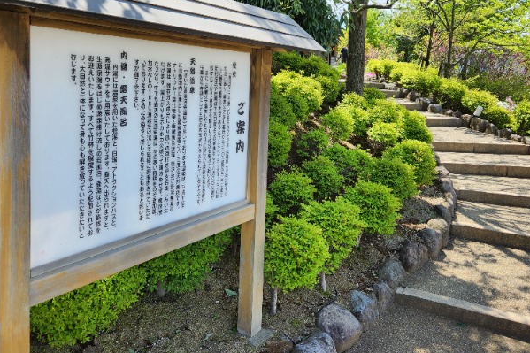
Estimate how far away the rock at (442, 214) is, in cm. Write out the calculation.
Endpoints: (434, 206), (452, 221)
Physical size ≈ 34.0 cm
Apparent size = √((452 - 434)² + (221 - 206)²) = 23 px
Focal length ≈ 400 px
Depth = focal length · physical size / apparent size = 400 · 34.0 / 23 = 591.3 cm
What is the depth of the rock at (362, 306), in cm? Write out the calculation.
Endpoints: (363, 292), (363, 327)
Physical size ≈ 34.6 cm
Apparent size = 327 - 292 = 35 px
Depth = focal length · physical size / apparent size = 400 · 34.6 / 35 = 395.4 cm
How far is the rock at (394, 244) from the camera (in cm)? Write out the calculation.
Endpoints: (382, 241), (404, 241)
Physical size ≈ 28.3 cm
Apparent size = 404 - 382 = 22 px
Depth = focal length · physical size / apparent size = 400 · 28.3 / 22 = 514.5 cm
